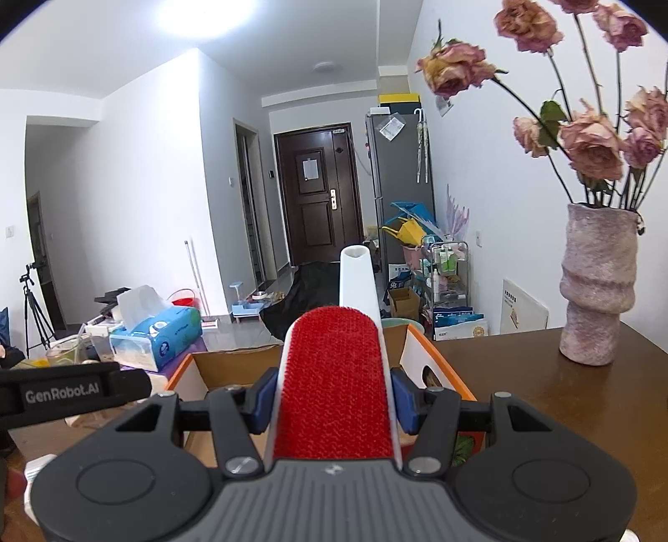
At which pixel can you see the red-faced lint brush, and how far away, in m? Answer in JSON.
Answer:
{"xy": [334, 375], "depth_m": 0.124}

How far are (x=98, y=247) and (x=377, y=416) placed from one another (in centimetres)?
376.5

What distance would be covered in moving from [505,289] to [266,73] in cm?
360.7

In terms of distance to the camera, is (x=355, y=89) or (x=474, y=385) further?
(x=355, y=89)

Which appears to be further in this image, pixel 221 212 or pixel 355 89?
pixel 355 89

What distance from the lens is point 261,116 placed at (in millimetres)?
3843

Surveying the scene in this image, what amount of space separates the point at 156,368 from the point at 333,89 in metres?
4.522

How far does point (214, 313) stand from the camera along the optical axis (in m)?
2.803

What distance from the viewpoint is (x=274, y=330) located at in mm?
1526

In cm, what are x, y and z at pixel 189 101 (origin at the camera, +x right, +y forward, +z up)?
(-131.8, 215.2, 179.8)

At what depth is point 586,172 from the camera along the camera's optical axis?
0.698ft

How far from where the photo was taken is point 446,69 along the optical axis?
0.683 feet

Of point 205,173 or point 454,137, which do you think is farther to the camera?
point 205,173

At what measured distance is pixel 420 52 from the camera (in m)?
2.034

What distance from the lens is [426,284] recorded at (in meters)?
2.140

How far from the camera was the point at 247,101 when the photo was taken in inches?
130.16

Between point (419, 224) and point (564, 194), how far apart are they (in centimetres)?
175.6

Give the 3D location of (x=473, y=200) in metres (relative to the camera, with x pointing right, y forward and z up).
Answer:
(0.812, 1.642, 0.592)
